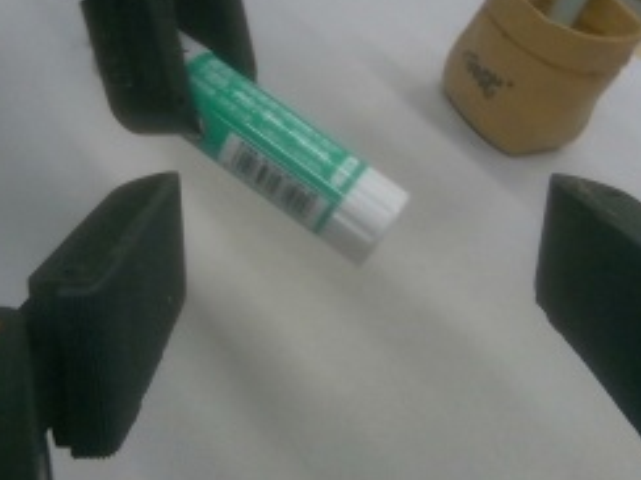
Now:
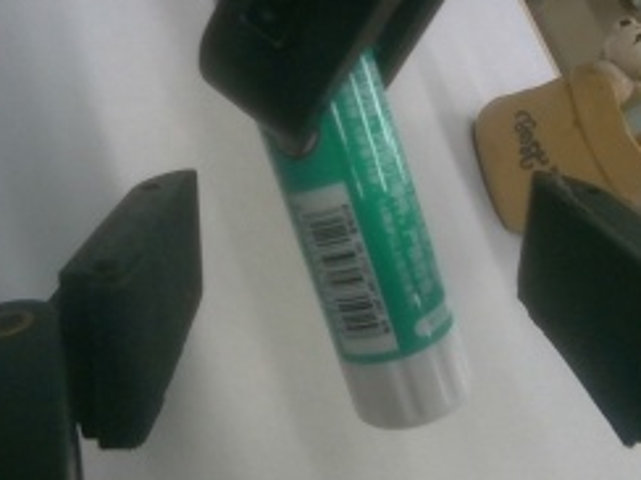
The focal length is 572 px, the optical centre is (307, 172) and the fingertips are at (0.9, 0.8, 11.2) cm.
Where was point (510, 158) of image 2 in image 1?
[475, 94]
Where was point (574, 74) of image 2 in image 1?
out of view
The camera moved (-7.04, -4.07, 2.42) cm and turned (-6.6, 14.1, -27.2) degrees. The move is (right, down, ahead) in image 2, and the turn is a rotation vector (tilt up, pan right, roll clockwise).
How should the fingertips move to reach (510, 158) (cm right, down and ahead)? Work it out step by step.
Match in image 1: (475, 94)
Lens distortion: small
Corrected for the turn = (475, 94) rotated by (6.6, -14.1, 27.2) degrees = (367, 84)
Parallax in x = 367 − 510 = -143 px
Pixels from centre = 367 − 307 = 60 px
Depth = (focal length × move right − pixels from centre × move ahead) ÷ parallax = (572 × (-7.04) − 60 × 2.42) ÷ (-143) = (-4026.88 − 145.2) ÷ (-143) = -4172.08 ÷ (-143) = 29.2 cm
Right of the camera = (x − centre x) × depth ÷ focal length = (510 − 307) × 29.2 ÷ 572 = 10.4 cm
Down from the camera = (y − centre y) × depth ÷ focal length = (158 − 172) × 29.2 ÷ 572 = -0.7 cm
From the fingertips = (right, down, depth) − fingertips = (10.4, -0.7, 29.2) − (0.9, 0.8, 11.2) = (9.5, -1.5, 18.0) cm
Between the fingers? no
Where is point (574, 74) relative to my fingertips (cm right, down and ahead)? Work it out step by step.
Match in image 1: out of view, so can't triangulate
Depth ≈ 28.3 cm
Right of the camera = (x − centre x) × depth ÷ focal length = (574 − 307) × 28.3 ÷ 572 = 13.2 cm
Down from the camera = (y − centre y) × depth ÷ focal length = (74 − 172) × 28.3 ÷ 572 = -4.8 cm
From the fingertips = (right, down, depth) − fingertips = (13.2, -4.8, 28.3) − (0.9, 0.8, 11.2) = (12.3, -5.6, 17.1) cm
Between the fingers? no
